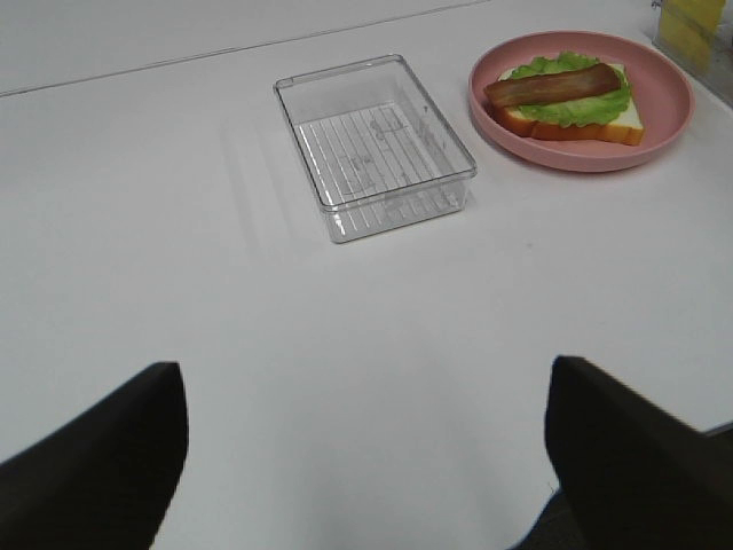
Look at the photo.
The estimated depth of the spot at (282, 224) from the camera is 19.4 inches.
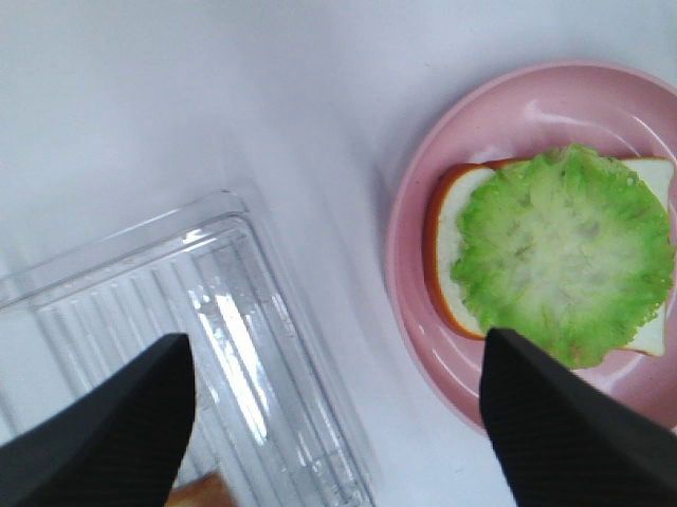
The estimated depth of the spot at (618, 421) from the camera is 3.1 inches.
